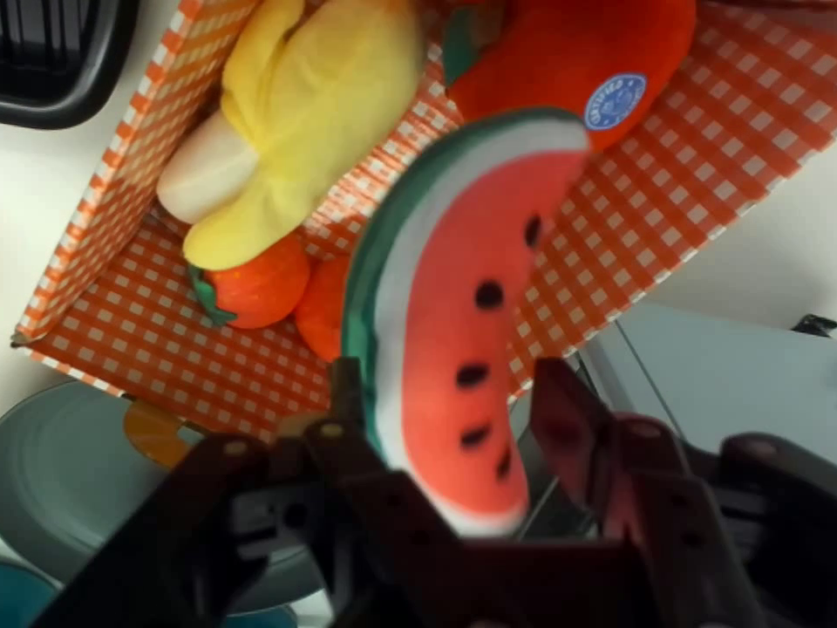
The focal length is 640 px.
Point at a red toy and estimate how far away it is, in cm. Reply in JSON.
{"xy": [577, 52], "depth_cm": 19.8}
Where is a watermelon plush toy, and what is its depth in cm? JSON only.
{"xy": [465, 322], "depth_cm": 16.3}
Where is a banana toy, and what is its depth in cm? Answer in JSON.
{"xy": [325, 113], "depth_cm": 23.1}
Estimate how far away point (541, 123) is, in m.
0.16
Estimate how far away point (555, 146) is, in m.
0.16
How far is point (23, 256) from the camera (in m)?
0.34
